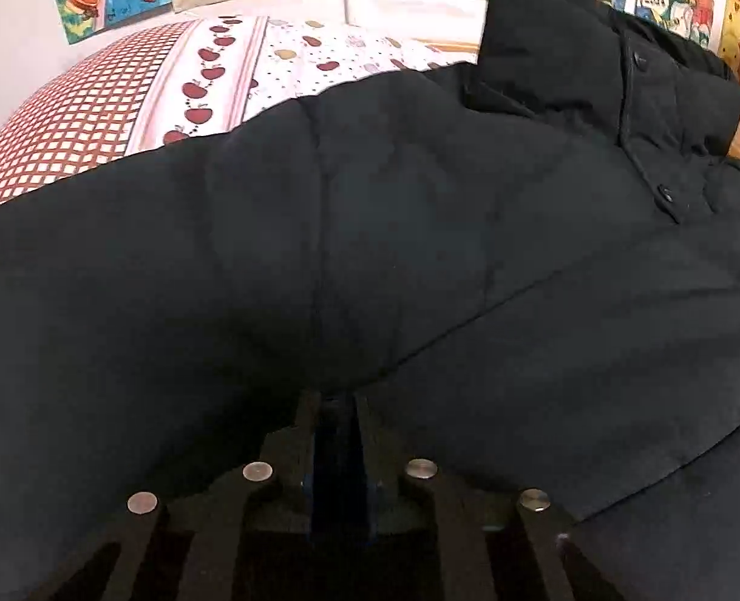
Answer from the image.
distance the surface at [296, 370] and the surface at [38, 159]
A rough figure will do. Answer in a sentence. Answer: They're about 196 millimeters apart.
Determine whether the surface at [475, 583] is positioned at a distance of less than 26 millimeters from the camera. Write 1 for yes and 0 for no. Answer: 0
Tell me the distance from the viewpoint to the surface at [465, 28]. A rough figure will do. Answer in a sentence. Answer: The camera is 499 millimeters from the surface at [465, 28].
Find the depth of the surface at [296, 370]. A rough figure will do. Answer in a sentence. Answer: I'd estimate 119 millimeters.
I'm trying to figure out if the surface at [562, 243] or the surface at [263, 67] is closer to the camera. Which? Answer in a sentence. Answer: The surface at [562, 243] sits closer.
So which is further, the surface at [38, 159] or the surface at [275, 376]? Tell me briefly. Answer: The surface at [38, 159].
